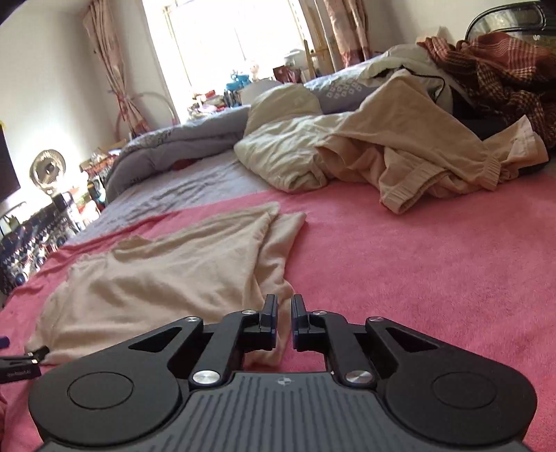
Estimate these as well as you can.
Query: how much further back is the spot at (373, 242) compared to the spot at (364, 298)
[mm] Roughly is fine. Just the number.
Result: 62
Query: Which has the larger distance to the camera, the spot at (239, 163) or the spot at (457, 126)?
Result: spot at (239, 163)
Query: Report the depth value at the spot at (384, 43). [mm] Roughly is fine. Just the number.
Result: 1674
Query: So which is further, the spot at (138, 316) or the spot at (388, 168)?
Result: spot at (388, 168)
Query: How far would I have to move to get from the spot at (239, 163) to the spot at (457, 126) in a straight line in mm? Roughly is fine. Just the number.
Result: 570
Query: Tell me how far it is between the spot at (373, 242) and the spot at (388, 168). [mm] Roughly is fine. Just the number.
Result: 118
Query: Straight-line distance, the spot at (384, 43) to the spot at (138, 316) in mm? Roughly is fine. Just the number.
Result: 2523
